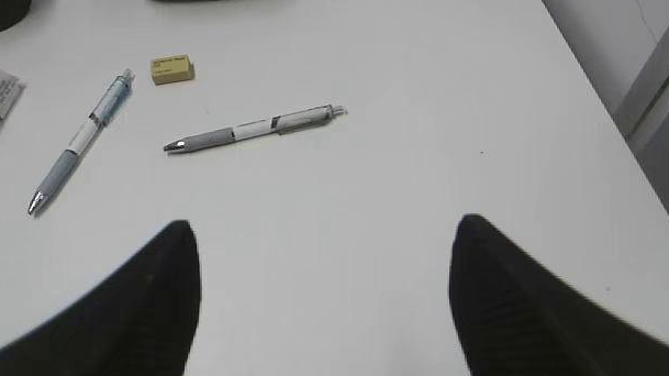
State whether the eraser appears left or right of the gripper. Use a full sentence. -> For alignment with the eraser, the direction of travel is left.
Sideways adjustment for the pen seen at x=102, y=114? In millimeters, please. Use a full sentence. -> The left/right displacement of the pen seen at x=102, y=114 relative to the tool tip is 175 mm left.
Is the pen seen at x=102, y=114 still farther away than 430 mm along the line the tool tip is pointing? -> Nope.
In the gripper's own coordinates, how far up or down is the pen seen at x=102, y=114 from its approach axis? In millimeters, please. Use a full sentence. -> The gripper's vertical error to the pen seen at x=102, y=114, expressed in its own frame, is 83 mm down.
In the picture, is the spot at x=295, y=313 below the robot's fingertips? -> Yep.
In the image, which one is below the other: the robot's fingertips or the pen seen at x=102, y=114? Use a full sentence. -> The robot's fingertips appear below the pen seen at x=102, y=114 in the image.
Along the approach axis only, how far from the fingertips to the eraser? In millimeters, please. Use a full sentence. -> Depth-wise, along the approach, the eraser lies in front of the fingers by 352 mm.
